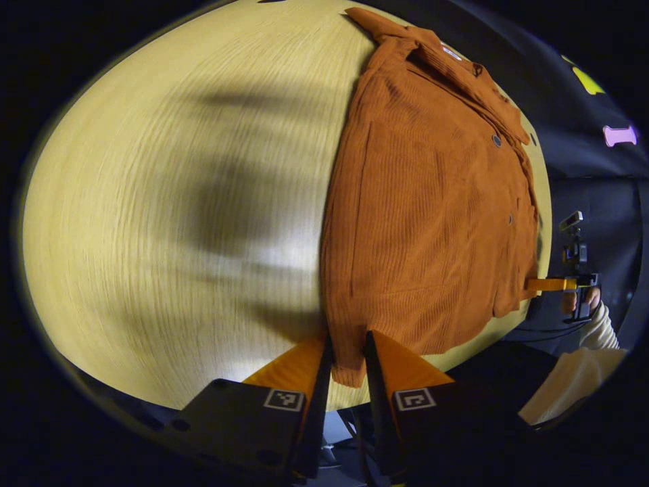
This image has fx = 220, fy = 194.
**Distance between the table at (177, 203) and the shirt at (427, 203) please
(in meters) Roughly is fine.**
Roughly 0.15 meters.

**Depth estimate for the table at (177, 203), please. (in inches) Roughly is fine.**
The table at (177, 203) sits about 3 inches away.

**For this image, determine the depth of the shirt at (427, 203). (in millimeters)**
Around 134 millimeters.

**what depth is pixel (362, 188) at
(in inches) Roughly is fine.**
Approximately 5 inches.

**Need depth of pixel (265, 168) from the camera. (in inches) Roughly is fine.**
Somewhere near 4 inches.

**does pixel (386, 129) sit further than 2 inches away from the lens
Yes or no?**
yes

